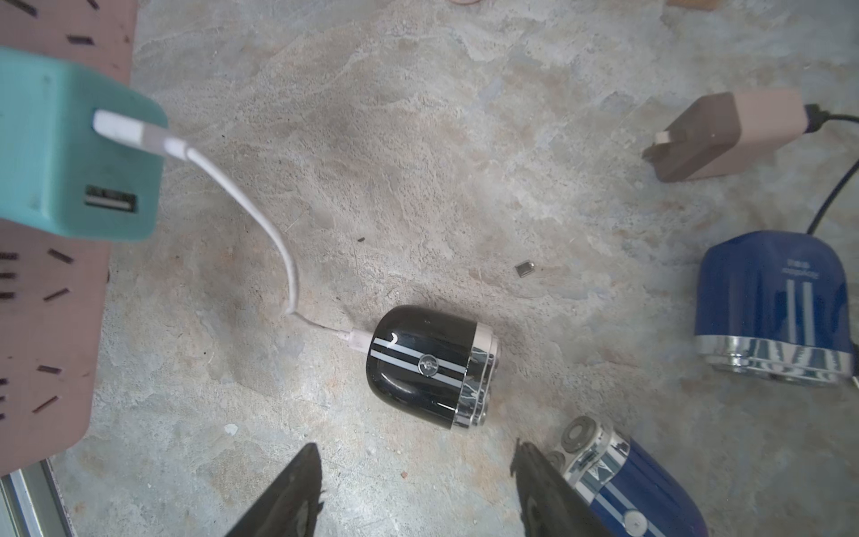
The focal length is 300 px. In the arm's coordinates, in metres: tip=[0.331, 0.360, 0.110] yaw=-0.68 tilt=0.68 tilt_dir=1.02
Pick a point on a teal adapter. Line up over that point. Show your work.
Teal adapter: at (78, 185)
Going straight down, the gripper lands at: (431, 416)
Gap right in the picture: about -0.099 m
Gap up in the picture: about 0.075 m
Picture right, in the arm's axes = (cos(yaw), sin(yaw)) = (cos(-0.68), sin(-0.68)) = (0.778, -0.629)
Picture up, in the arm's axes = (-sin(yaw), cos(yaw)) = (0.629, 0.778)
Move = gap right * picture right + gap up * picture up = -0.099 * (0.778, -0.629) + 0.075 * (0.629, 0.778) = (-0.030, 0.121) m
Goal = tip + move = (0.331, 0.360) + (-0.030, 0.121) = (0.301, 0.481) m
Length of the move = sqrt((-0.030)^2 + 0.121^2) = 0.125 m
Lined up before the move (within 0.02 m)? 0.125 >= 0.02, so no
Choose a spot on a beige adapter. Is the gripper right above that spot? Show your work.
Beige adapter: at (732, 127)
Going straight down, the gripper lands at: (431, 416)
Gap right in the picture: about 0.150 m
Gap up in the picture: about 0.131 m
Picture right, in the arm's axes = (cos(yaw), sin(yaw)) = (cos(-0.68), sin(-0.68)) = (0.778, -0.629)
Picture up, in the arm's axes = (-sin(yaw), cos(yaw)) = (0.629, 0.778)
Move = gap right * picture right + gap up * picture up = 0.150 * (0.778, -0.629) + 0.131 * (0.629, 0.778) = (0.199, 0.008) m
Goal = tip + move = (0.331, 0.360) + (0.199, 0.008) = (0.530, 0.368) m
Length of the move = sqrt(0.199^2 + 0.008^2) = 0.199 m
Lined up (within 0.02 m)? 0.199 >= 0.02, so no
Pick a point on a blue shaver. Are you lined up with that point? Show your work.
Blue shaver: at (771, 319)
Going straight down, the gripper lands at: (431, 416)
Gap right in the picture: about 0.160 m
Gap up in the picture: about 0.046 m
Picture right, in the arm's axes = (cos(yaw), sin(yaw)) = (cos(-0.68), sin(-0.68)) = (0.778, -0.629)
Picture up, in the arm's axes = (-sin(yaw), cos(yaw)) = (0.629, 0.778)
Move = gap right * picture right + gap up * picture up = 0.160 * (0.778, -0.629) + 0.046 * (0.629, 0.778) = (0.153, -0.065) m
Goal = tip + move = (0.331, 0.360) + (0.153, -0.065) = (0.484, 0.295) m
Length of the move = sqrt(0.153^2 + (-0.065)^2) = 0.166 m
Lined up (within 0.02 m)? 0.166 >= 0.02, so no
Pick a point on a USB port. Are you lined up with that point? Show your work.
USB port: at (103, 198)
Going straight down, the gripper lands at: (431, 416)
Gap right in the picture: about -0.100 m
Gap up in the picture: about 0.075 m
Picture right, in the arm's axes = (cos(yaw), sin(yaw)) = (cos(-0.68), sin(-0.68)) = (0.778, -0.629)
Picture up, in the arm's axes = (-sin(yaw), cos(yaw)) = (0.629, 0.778)
Move = gap right * picture right + gap up * picture up = -0.100 * (0.778, -0.629) + 0.075 * (0.629, 0.778) = (-0.031, 0.121) m
Goal = tip + move = (0.331, 0.360) + (-0.031, 0.121) = (0.300, 0.481) m
Length of the move = sqrt((-0.031)^2 + 0.121^2) = 0.125 m
Lined up (within 0.02 m)? 0.125 >= 0.02, so no
